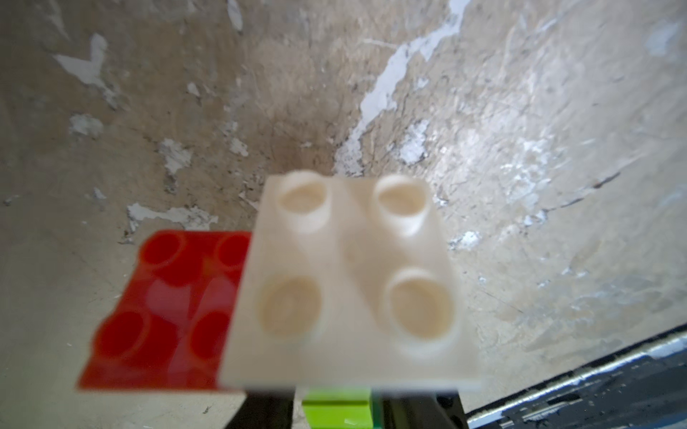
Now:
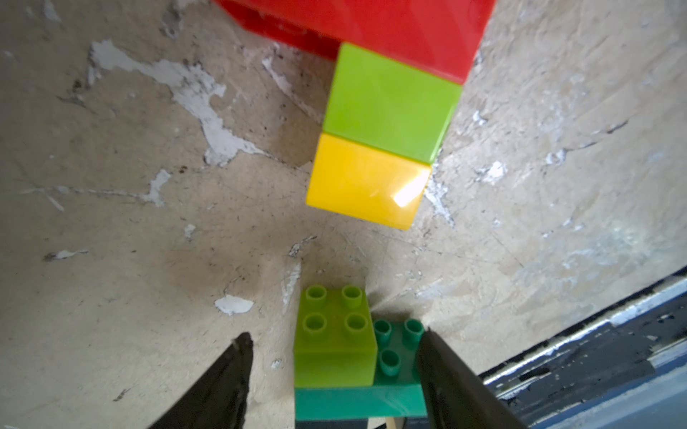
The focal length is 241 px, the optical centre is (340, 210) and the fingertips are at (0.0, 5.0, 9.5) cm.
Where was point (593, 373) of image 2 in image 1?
[639, 400]
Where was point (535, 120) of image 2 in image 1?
[501, 191]
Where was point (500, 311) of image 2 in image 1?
[507, 349]
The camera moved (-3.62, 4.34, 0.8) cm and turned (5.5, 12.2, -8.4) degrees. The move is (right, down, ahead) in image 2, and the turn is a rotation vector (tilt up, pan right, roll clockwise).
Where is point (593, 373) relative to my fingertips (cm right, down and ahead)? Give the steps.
In image 1: (639, 400)
Lens distortion: small
With the camera's turn undone = (639, 400) rotated by (-5.5, -12.2, 8.4) degrees = (526, 432)
Disparity in x = 526 − 593 = -67 px
Pixels from centre = 526 − 340 = 186 px
Depth = (focal length × move right − pixels from centre × move ahead) / disparity = (241 × (-3.62) − 186 × 0.8) / (-67) = (-872.42 − 148.8) / (-67) = -1021.22 / (-67) = 15.2 cm
Right of the camera ≈ 16.0 cm
Down from the camera ≈ 9.7 cm
Offset = (right, down, depth) − fingertips = (16.0, 9.7, 15.2) − (0.0, 5.0, 9.5) = (16.0, 4.7, 5.7) cm
Between the fingers? no
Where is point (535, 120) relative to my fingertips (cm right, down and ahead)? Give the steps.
In image 1: (501, 191)
Lens distortion: small
With the camera's turn undone = (501, 191) rotated by (-5.5, -12.2, 8.4) degrees = (435, 233)
Disparity in y = 233 − 120 = 113 px
Pixels from centre = 233 − 210 = 23 px
Depth = (focal length × move down − pixels from centre × move ahead) / disparity = (241 × 4.34 − 23 × 0.8) / 113 = (1045.94 − 18.4) / 113 = 1027.54 / 113 = 9.1 cm
Right of the camera ≈ 7.4 cm
Down from the camera ≈ -3.2 cm
Offset = (right, down, depth) − fingertips = (7.4, -3.2, 9.1) − (0.0, 5.0, 9.5) = (7.4, -8.2, -0.4) cm
Between the fingers? no
